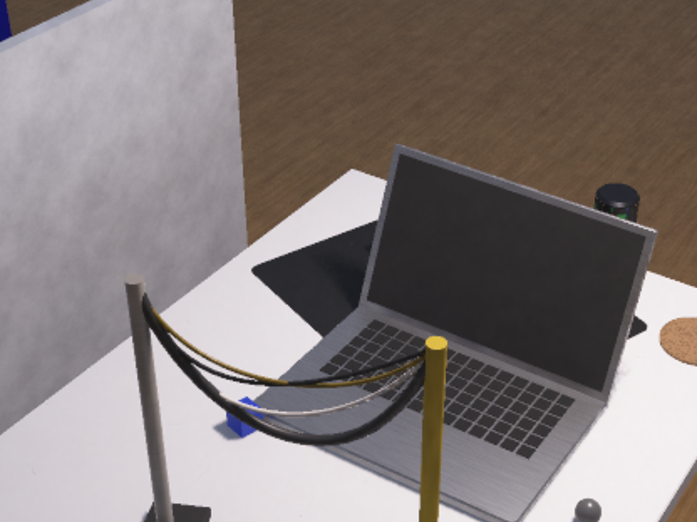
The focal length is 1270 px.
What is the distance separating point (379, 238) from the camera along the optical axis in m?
1.499

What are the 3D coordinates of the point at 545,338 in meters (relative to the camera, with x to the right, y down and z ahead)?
(0.218, 0.087, 1.404)

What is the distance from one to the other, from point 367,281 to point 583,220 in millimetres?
286

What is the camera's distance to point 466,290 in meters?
1.448

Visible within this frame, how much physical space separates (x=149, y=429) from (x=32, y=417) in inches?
11.85

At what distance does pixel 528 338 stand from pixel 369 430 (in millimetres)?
376

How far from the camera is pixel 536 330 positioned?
4.619ft

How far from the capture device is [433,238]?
57.54 inches

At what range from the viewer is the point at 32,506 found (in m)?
1.282

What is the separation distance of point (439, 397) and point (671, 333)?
1.749 feet

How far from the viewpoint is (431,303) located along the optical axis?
147.4 centimetres

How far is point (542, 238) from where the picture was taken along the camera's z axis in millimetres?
1390

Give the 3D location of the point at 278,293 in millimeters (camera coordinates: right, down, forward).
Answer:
(-84, 40, 1566)

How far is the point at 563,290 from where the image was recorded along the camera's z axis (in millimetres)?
1385

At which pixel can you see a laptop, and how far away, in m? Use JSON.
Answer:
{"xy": [505, 327], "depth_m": 1.428}
